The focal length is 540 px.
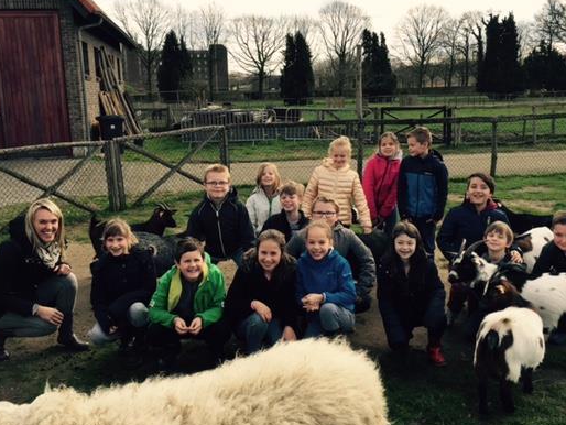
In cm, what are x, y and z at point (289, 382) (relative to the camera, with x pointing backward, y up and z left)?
(-261, -82, -3)

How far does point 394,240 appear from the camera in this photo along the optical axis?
4693 millimetres

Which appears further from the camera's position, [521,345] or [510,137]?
[510,137]

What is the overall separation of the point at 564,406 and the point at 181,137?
65.8ft

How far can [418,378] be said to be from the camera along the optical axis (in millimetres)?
4400

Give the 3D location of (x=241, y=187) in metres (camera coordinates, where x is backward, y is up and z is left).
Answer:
(-12.55, 0.58, 0.97)

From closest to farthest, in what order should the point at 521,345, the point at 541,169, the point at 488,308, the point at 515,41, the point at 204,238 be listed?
the point at 521,345
the point at 488,308
the point at 204,238
the point at 541,169
the point at 515,41

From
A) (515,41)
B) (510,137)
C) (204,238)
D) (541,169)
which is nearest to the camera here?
(204,238)

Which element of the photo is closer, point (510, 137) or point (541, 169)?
point (541, 169)

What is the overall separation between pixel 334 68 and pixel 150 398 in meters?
67.5

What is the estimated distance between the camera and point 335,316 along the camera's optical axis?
173 inches

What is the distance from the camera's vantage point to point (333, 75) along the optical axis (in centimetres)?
6542

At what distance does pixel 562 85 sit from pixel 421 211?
5261cm

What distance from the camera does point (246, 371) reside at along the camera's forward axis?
2656 millimetres

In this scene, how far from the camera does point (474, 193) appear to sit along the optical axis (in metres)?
5.63

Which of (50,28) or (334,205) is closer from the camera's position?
(334,205)

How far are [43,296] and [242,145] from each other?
15.6m

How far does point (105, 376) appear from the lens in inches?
180

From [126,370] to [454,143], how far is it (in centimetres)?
1701

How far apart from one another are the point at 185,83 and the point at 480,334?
48.2 m

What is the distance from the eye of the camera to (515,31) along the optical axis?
51.7 m

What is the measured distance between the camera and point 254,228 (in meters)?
6.38

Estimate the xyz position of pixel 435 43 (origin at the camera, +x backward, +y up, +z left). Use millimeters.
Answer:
(-74298, 23610, -21300)
